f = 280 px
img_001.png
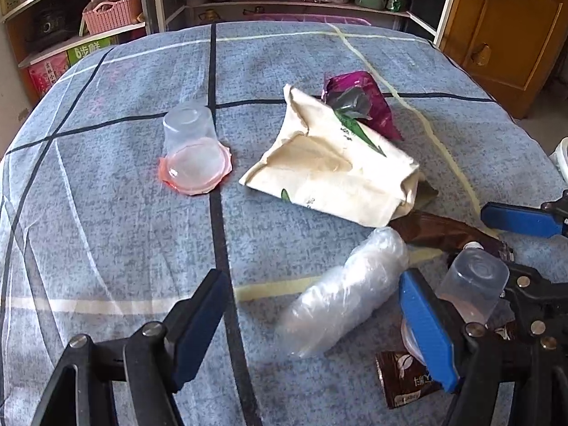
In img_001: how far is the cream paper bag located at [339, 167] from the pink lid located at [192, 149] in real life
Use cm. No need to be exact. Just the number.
9
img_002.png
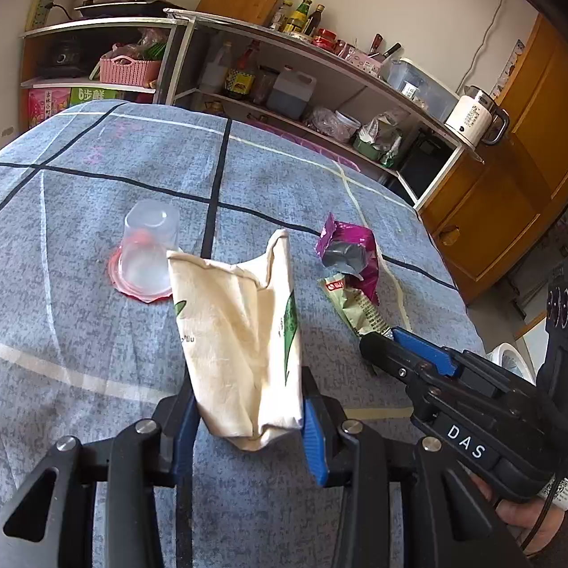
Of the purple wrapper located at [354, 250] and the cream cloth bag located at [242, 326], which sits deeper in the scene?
purple wrapper
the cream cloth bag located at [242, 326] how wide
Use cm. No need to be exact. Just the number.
4
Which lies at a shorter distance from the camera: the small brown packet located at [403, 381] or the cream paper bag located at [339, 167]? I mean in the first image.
small brown packet
